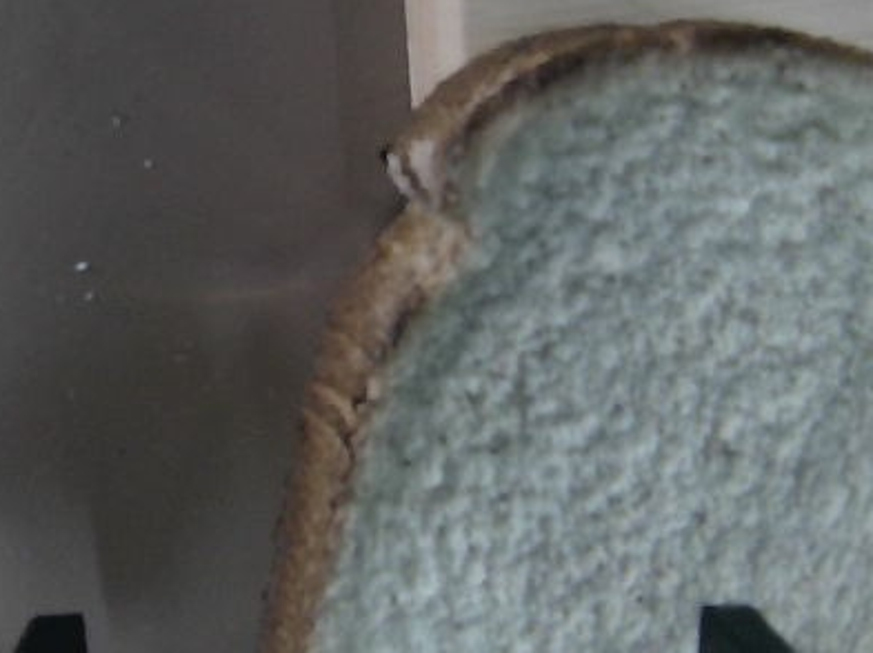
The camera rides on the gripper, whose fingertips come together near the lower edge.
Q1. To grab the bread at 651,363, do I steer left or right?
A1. I'd say right.

